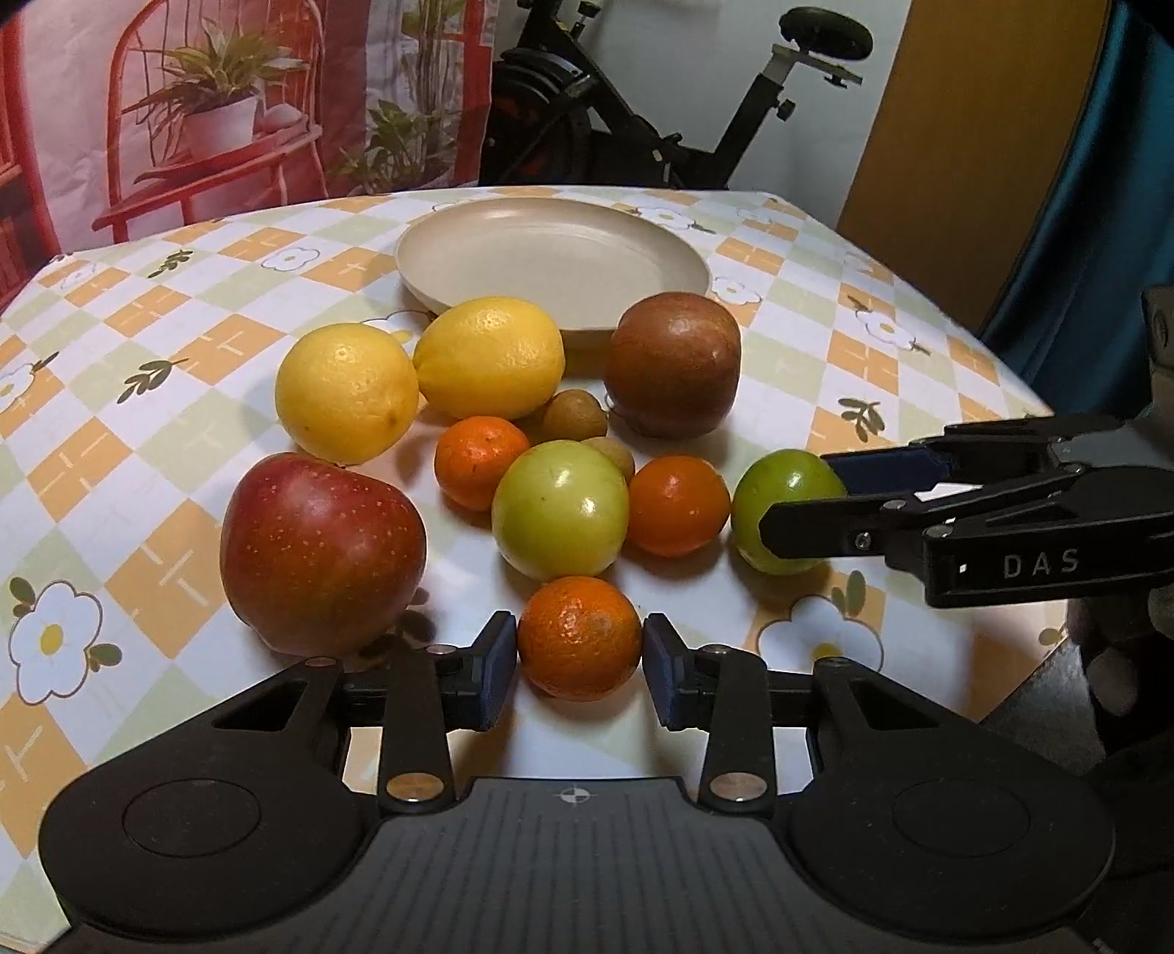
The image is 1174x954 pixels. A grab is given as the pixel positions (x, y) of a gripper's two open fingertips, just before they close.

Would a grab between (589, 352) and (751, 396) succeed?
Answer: Yes

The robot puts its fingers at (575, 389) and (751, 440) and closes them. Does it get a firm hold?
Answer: No

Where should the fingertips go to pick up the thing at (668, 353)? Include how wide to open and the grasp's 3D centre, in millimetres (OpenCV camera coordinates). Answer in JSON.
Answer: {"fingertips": [[584, 349], [756, 403]], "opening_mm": 81, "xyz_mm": [42, -54, 238]}

